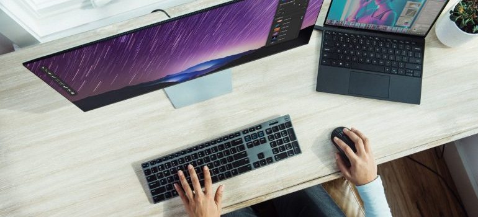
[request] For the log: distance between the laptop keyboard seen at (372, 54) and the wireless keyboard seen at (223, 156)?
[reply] About 0.52 m.
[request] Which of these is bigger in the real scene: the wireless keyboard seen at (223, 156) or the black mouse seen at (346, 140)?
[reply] The wireless keyboard.
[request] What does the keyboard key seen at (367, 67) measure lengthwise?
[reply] About 0.09 m.
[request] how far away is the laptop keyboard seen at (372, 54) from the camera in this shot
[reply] About 1.28 m.
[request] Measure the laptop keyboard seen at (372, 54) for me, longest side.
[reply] About 0.29 m.
